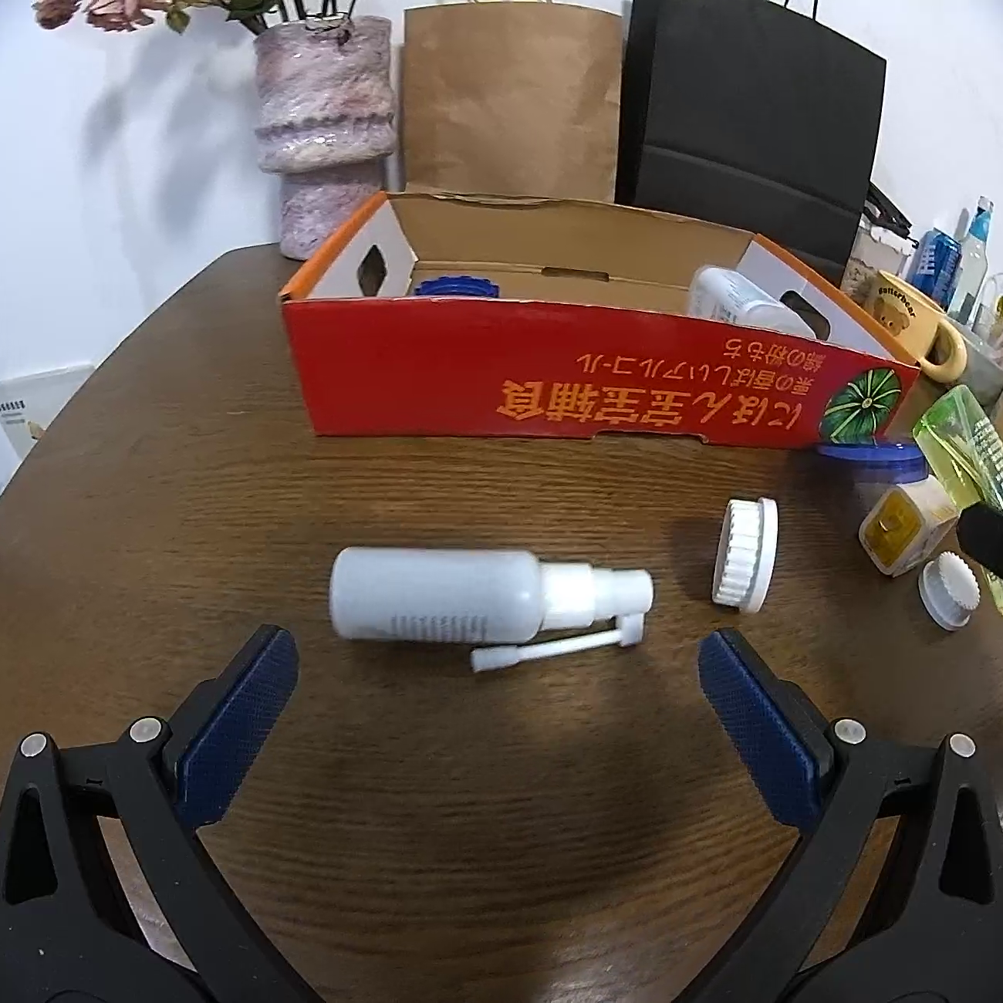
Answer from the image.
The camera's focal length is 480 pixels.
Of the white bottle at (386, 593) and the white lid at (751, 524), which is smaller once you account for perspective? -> the white lid
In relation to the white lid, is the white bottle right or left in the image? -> left
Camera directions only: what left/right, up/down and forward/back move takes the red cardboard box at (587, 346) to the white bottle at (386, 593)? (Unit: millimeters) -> left 66 mm, down 84 mm, back 49 mm
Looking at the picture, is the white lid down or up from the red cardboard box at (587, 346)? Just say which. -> down
